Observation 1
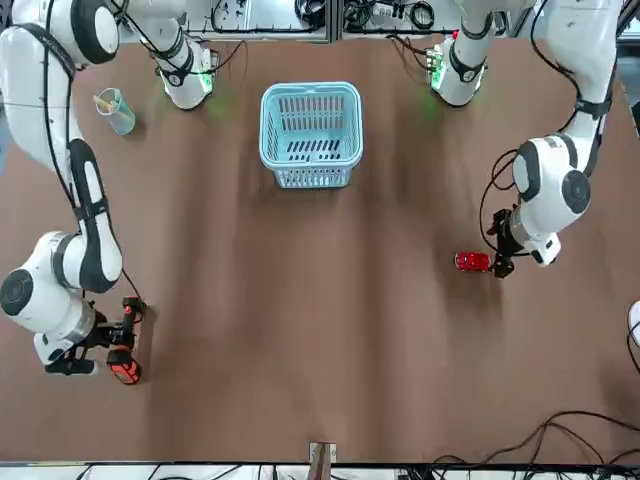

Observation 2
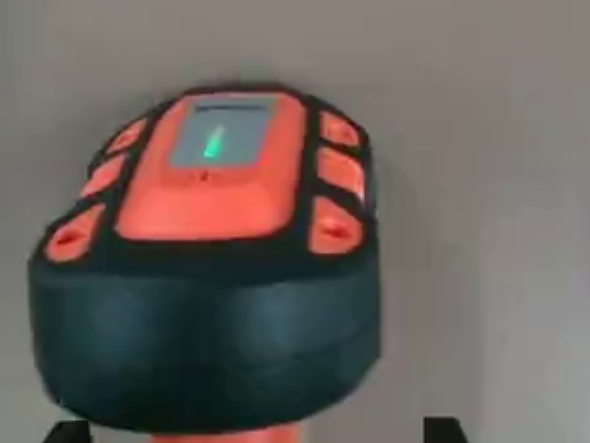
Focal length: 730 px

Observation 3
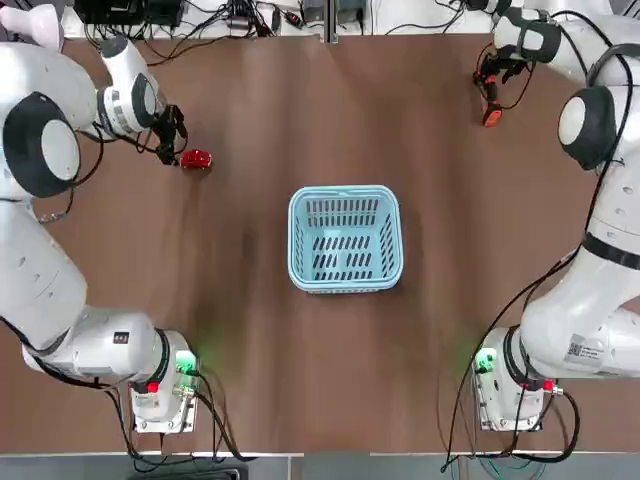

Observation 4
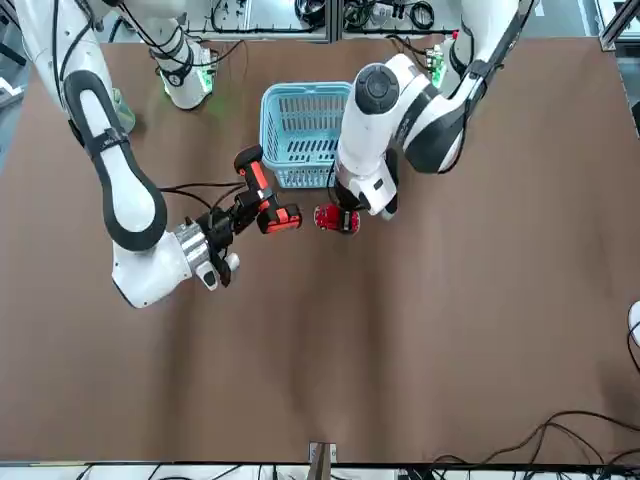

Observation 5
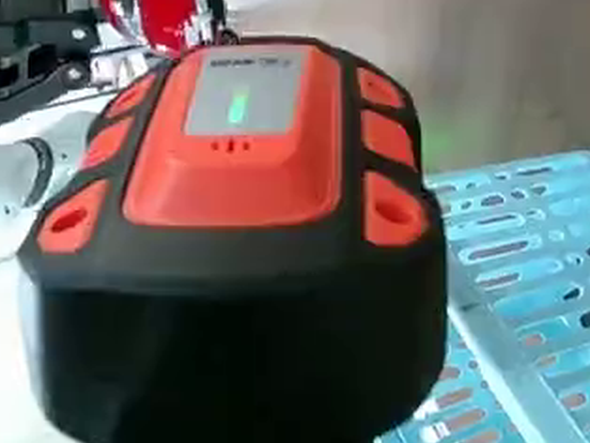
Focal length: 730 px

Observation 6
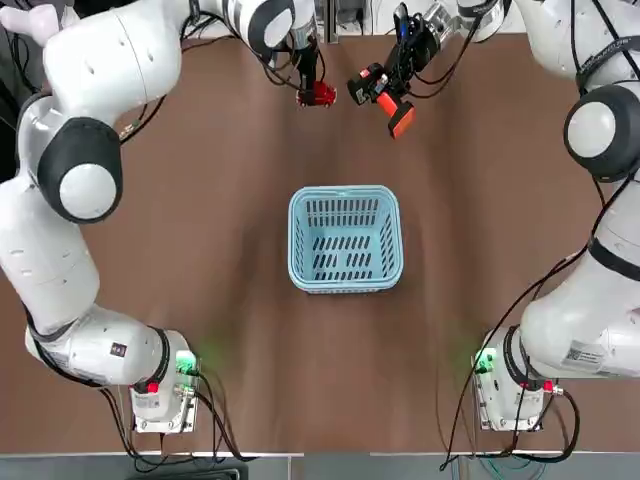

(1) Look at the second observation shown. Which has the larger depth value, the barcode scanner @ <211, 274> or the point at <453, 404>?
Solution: point at <453, 404>
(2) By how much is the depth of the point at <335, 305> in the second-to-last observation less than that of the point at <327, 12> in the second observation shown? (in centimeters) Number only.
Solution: 10.1
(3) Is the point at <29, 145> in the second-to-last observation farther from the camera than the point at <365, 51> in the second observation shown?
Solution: Yes.
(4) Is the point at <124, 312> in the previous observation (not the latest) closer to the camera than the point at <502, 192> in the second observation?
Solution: Yes.
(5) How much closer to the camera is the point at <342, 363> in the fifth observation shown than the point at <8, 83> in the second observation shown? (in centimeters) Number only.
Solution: 10.4
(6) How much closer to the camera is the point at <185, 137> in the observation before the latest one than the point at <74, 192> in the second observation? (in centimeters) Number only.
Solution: 8.4
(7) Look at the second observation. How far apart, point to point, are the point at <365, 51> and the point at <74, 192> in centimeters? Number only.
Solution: 9.1
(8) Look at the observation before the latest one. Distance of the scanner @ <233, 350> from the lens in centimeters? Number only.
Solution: 9.6
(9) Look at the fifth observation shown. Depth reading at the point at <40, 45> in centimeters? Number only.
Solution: 33.0
